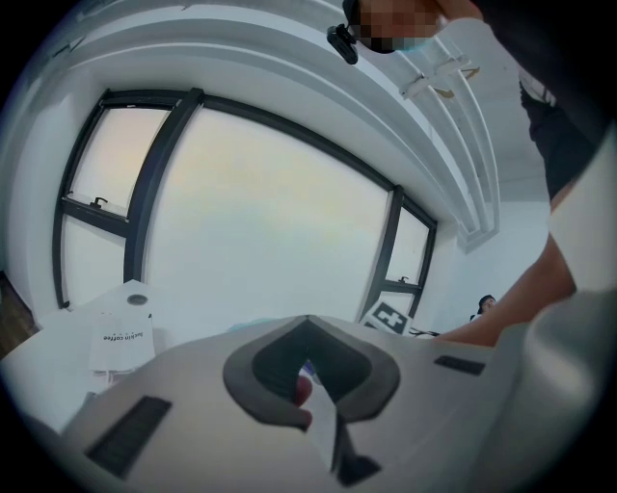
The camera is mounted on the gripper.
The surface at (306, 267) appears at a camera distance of 92.0 cm.
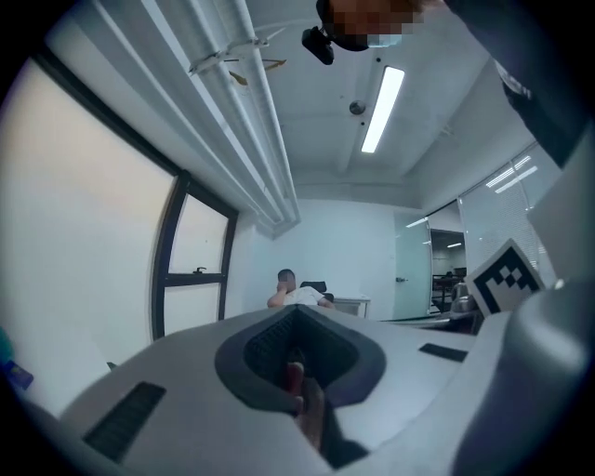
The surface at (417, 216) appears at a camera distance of 236.4 cm.
